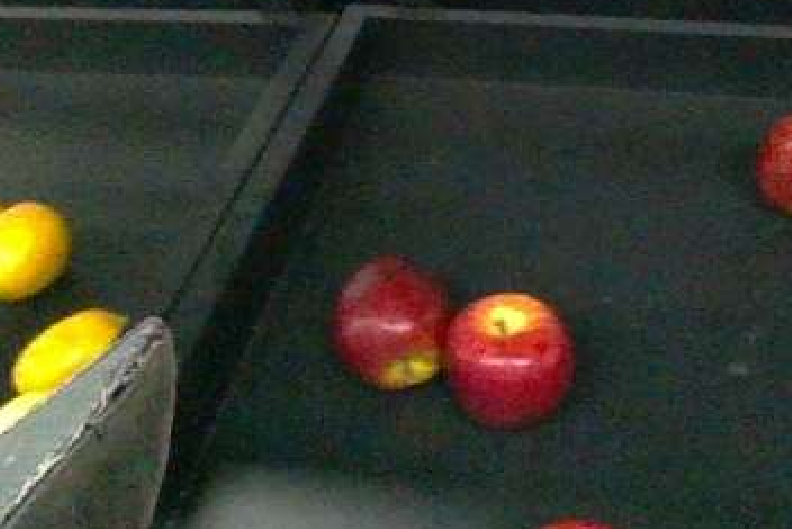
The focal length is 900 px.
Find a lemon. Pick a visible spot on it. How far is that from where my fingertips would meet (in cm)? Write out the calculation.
Where the fingertips would meet: at (539, 358), depth ≈ 10.0 cm
Lemon: at (25, 246), depth ≈ 70.2 cm
Ahead = object depth - fingertip depth = 70.2 - 10.0 = 60.2 cm
Right of the fingertips ≈ -35.7 cm
Down from the fingertips ≈ 4.8 cm
Distance = √(ahead² + right² + down²) = √(60.2² + (-35.7)² + 4.8²) = 70.2 cm
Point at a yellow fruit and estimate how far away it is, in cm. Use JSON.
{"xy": [70, 336], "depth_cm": 59.6}
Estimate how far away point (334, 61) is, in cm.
89.7
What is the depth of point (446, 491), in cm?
55.8
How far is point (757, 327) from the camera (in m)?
0.667
